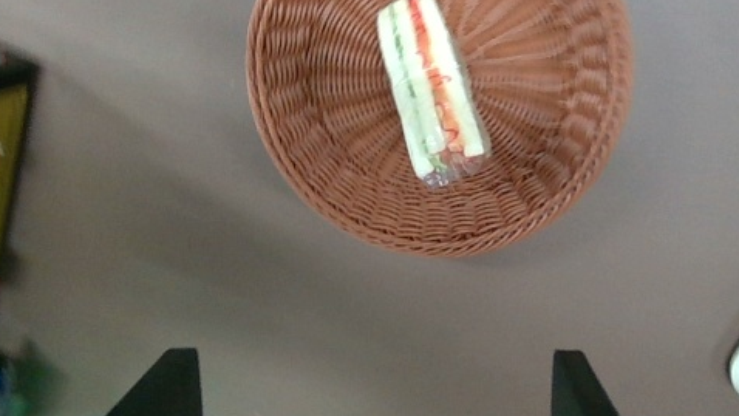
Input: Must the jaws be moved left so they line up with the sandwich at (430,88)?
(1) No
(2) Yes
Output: (1) No
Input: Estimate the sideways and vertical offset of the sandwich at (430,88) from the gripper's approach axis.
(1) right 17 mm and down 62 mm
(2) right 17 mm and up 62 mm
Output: (2) right 17 mm and up 62 mm
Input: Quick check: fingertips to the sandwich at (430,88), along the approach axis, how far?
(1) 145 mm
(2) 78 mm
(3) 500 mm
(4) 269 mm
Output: (4) 269 mm
